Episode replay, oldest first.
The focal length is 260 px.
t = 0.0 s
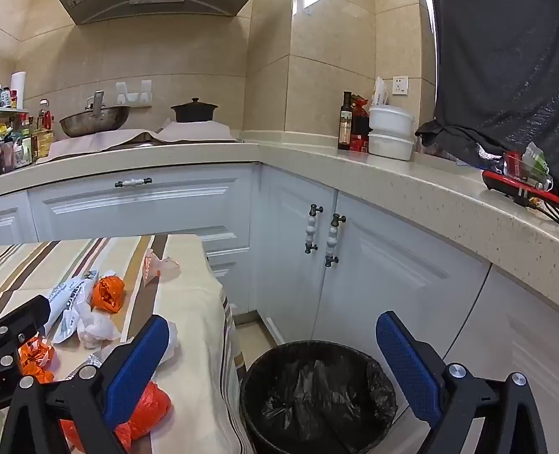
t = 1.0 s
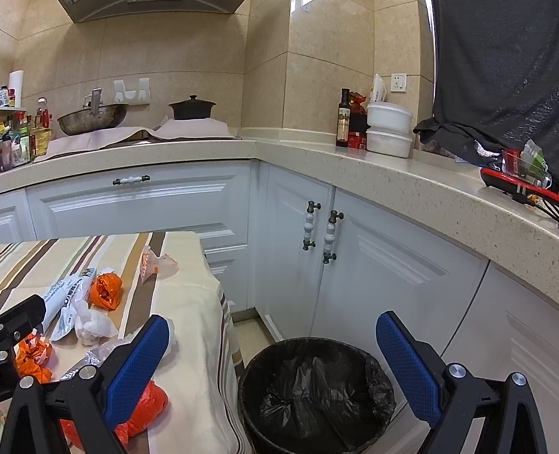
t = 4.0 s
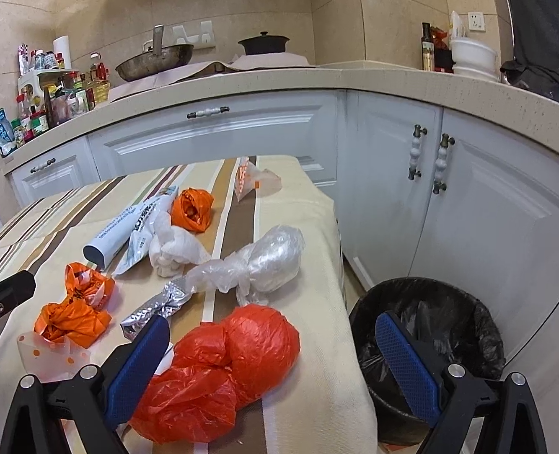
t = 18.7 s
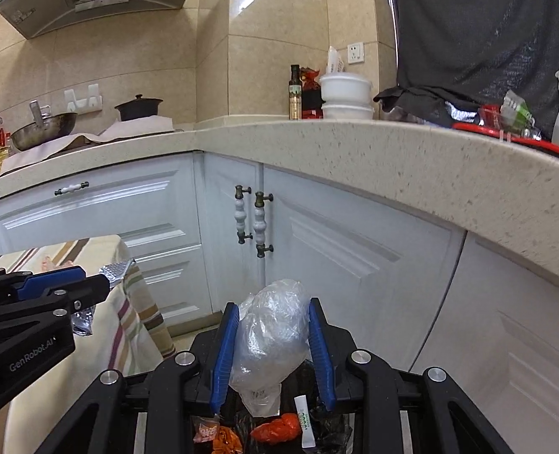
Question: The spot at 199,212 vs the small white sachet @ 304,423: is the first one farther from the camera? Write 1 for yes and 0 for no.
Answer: 1

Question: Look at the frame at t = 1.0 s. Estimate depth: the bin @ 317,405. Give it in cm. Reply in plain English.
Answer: The distance between the lens and the bin @ 317,405 is 41.9 cm.

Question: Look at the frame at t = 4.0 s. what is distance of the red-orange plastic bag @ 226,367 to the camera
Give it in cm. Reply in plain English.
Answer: The distance between the lens and the red-orange plastic bag @ 226,367 is 10.2 cm.

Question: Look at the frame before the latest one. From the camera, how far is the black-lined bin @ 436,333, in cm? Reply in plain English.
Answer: The range from the camera to the black-lined bin @ 436,333 is 38.3 cm.

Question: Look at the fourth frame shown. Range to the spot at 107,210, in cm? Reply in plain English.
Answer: The spot at 107,210 lies at roughly 64.7 cm from the camera.

